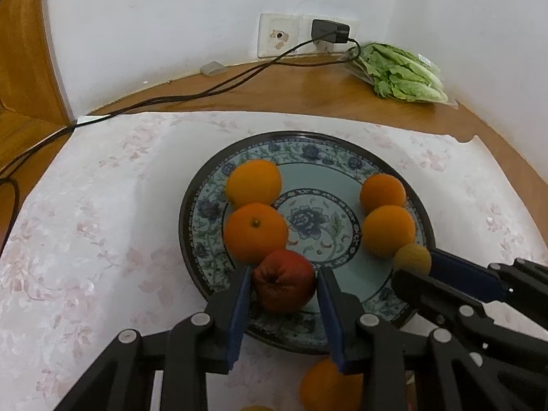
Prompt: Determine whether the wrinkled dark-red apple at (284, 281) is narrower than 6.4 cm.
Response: yes

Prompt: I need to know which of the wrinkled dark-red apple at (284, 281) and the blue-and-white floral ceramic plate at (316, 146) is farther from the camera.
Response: the blue-and-white floral ceramic plate

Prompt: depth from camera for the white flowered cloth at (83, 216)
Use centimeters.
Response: 15.0 cm

